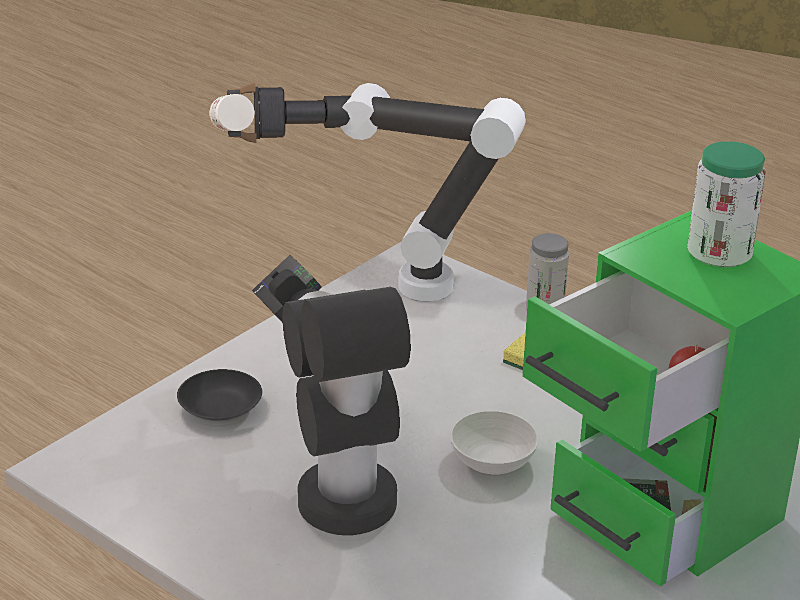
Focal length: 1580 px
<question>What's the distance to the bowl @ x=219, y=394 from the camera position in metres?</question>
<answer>2.47 m</answer>
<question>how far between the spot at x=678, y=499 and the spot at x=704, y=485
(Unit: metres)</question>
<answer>0.19 m</answer>
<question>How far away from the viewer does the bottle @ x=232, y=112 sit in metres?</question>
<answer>2.57 m</answer>
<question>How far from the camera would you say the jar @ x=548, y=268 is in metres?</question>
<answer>2.61 m</answer>
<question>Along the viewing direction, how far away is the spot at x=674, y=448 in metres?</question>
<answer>2.07 m</answer>
